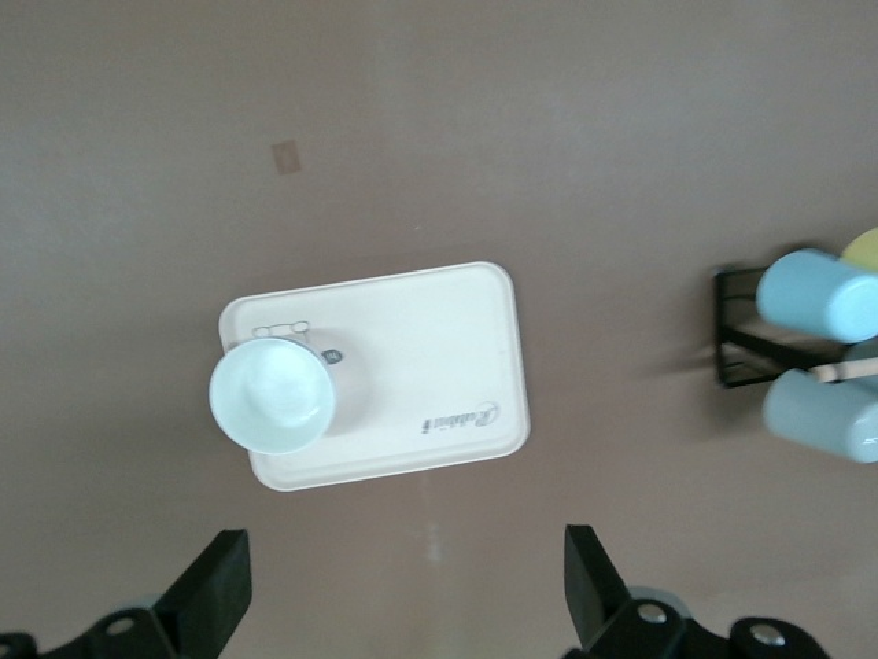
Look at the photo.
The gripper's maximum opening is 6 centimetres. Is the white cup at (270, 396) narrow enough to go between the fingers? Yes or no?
no
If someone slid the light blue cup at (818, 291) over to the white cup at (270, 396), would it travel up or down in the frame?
down
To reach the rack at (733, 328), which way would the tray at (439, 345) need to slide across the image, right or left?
right
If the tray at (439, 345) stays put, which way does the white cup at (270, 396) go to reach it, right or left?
right
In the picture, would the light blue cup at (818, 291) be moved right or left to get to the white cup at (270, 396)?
left
